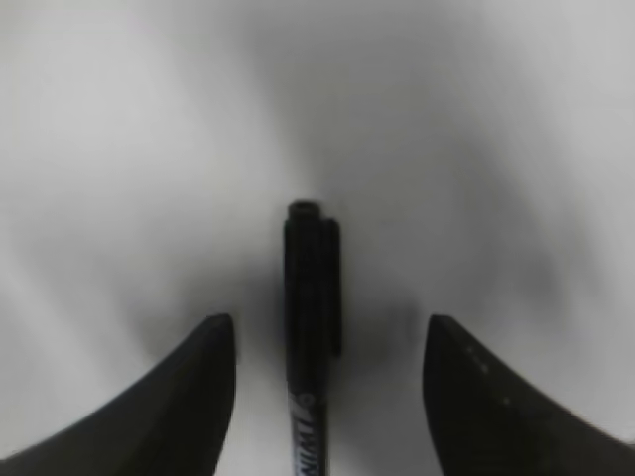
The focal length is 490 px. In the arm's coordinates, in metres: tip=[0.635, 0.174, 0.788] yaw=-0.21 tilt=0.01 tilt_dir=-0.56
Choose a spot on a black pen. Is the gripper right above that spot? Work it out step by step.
Black pen: pixel (312, 235)
Going straight down, the gripper lands at: (327, 346)
Gap right in the image ≈ -0.004 m
Gap up in the image ≈ 0.030 m
Image right, in the arm's axes = (cos(yaw), sin(yaw)) = (cos(-0.21), sin(-0.21)) = (0.978, -0.208)
Image up, in the arm's axes = (-sin(yaw), cos(yaw)) = (0.208, 0.978)
Move = gap right × image right + gap up × image up = -0.004 × (0.978, -0.208) + 0.030 × (0.208, 0.978) = (0.002, 0.030) m
Target = tip + move = (0.635, 0.174) + (0.002, 0.030) = (0.637, 0.204) m
Distance to move = √(0.002² + 0.030²) = 0.030 m
Lined up (within 0.02 m)? 0.030 ≥ 0.02, so no
